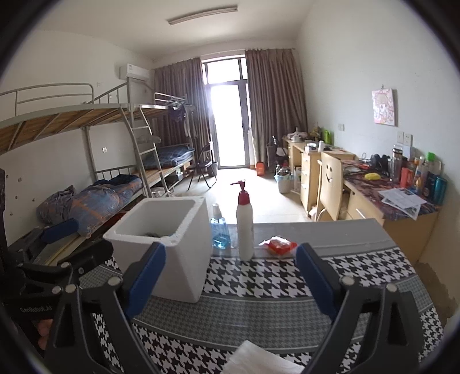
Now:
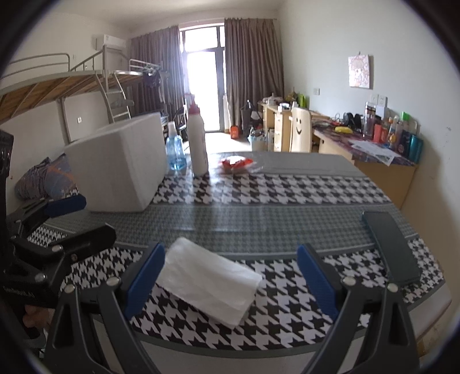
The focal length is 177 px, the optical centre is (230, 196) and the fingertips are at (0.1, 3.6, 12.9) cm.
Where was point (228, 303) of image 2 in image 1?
out of view
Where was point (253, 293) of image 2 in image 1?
out of view
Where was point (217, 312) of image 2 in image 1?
out of view
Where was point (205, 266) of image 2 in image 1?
[267, 366]
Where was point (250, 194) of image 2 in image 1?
[296, 285]
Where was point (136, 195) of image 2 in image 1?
[190, 291]
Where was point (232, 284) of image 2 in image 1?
out of view
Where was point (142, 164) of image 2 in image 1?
[194, 261]
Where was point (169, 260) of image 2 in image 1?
[235, 361]
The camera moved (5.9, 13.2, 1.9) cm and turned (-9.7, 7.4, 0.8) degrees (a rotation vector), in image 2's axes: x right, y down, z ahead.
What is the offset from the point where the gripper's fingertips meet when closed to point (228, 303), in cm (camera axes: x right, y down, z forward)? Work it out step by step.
Match in image 1: out of view, so can't triangulate
Depth by eye ≈ 14.8 cm
Right of the camera ≈ -0.2 cm
Down from the camera ≈ 10.3 cm
Offset = (right, down, depth) − fingertips = (-0.2, 10.3, 14.8) − (0.1, 3.6, 12.9) = (-0.3, 6.7, 1.9) cm
Between the fingers? no
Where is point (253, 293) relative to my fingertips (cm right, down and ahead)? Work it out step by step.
Match in image 1: out of view, so can't triangulate
Depth by eye ≈ 15.6 cm
Right of the camera ≈ 2.3 cm
Down from the camera ≈ 9.7 cm
Offset = (right, down, depth) − fingertips = (2.3, 9.7, 15.6) − (0.1, 3.6, 12.9) = (2.2, 6.1, 2.7) cm
Between the fingers? no
